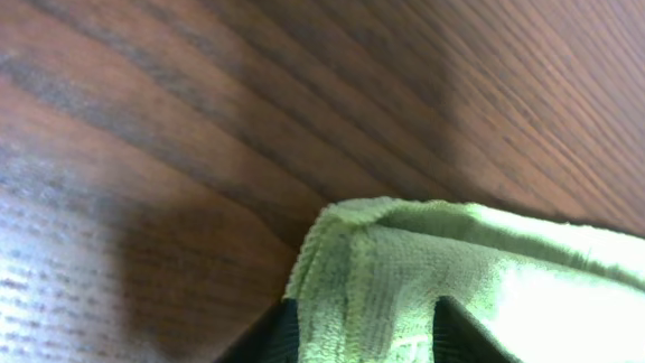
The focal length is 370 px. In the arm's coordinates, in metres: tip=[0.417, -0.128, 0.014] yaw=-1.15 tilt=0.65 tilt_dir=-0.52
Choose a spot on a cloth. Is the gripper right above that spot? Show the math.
Cloth: at (586, 296)
Spot straight below the gripper: (330, 295)
Gap right in the picture ≈ 0.131 m
Gap up in the picture ≈ -0.023 m
Picture right, in the arm's axes = (cos(yaw), sin(yaw)) = (cos(-1.15), sin(-1.15)) = (0.408, -0.913)
Picture up, in the arm's axes = (-sin(yaw), cos(yaw)) = (0.913, 0.408)
Move = gap right × picture right + gap up × picture up = 0.131 × (0.408, -0.913) + (-0.023) × (0.913, 0.408) = (0.032, -0.129) m
Target = tip + move = (0.417, -0.128) + (0.032, -0.129) = (0.449, -0.257) m
Length of the move = √(0.032² + (-0.129)²) = 0.133 m
Lined up (within 0.02 m)? 0.133 ≥ 0.02, so no
